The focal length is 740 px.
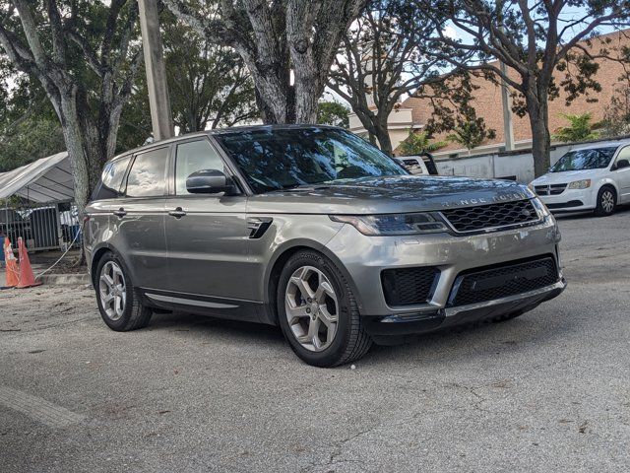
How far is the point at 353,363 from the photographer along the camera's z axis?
5.29m

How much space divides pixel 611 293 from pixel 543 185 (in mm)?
10941

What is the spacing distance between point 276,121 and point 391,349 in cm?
602

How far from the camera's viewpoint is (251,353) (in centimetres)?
604

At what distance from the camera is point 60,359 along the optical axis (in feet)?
21.3

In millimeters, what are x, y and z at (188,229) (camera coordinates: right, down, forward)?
(-1074, -63, 6305)

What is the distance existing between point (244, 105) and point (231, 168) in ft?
87.0

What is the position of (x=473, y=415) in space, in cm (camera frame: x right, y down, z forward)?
(86, 97, 402)

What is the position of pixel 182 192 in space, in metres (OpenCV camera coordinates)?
(-1.18, -0.39, 6.61)

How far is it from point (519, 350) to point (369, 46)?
24.7m

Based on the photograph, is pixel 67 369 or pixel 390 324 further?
pixel 67 369

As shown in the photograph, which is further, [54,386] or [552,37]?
[552,37]

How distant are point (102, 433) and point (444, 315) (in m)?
2.24

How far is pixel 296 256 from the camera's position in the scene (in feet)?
17.5

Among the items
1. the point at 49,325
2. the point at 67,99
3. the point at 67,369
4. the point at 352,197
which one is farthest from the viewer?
the point at 67,99

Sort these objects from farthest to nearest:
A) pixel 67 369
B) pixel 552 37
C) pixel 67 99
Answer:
pixel 552 37
pixel 67 99
pixel 67 369

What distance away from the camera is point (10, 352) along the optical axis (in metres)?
7.00

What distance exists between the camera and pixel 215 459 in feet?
12.3

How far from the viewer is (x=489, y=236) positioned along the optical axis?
16.5 ft

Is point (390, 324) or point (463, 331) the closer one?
point (390, 324)

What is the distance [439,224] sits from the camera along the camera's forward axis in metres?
4.91

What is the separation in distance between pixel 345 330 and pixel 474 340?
4.00ft

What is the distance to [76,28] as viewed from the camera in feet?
59.7
